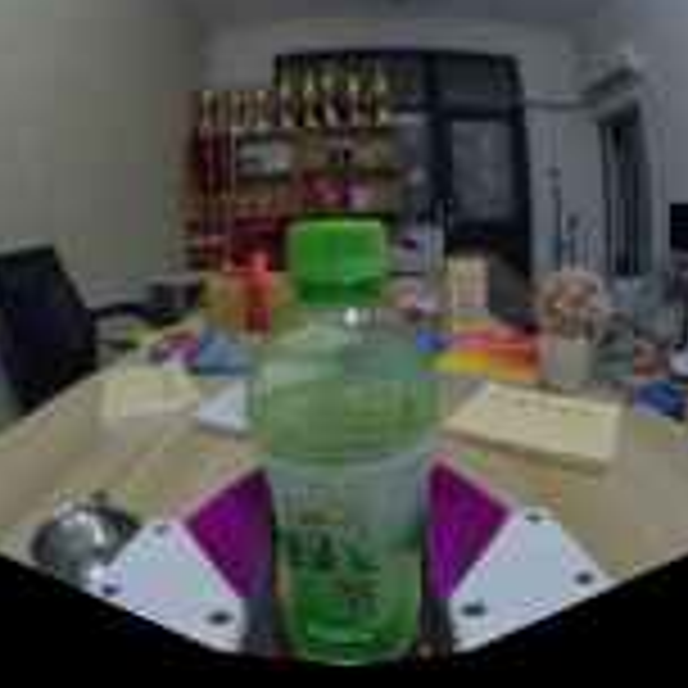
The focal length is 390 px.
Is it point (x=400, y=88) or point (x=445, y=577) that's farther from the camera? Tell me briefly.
Between point (x=400, y=88) and point (x=445, y=577), the one lying at greater depth is point (x=400, y=88).
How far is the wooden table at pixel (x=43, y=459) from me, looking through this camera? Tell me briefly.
From the lens, the wooden table at pixel (x=43, y=459) is about 0.3m away.
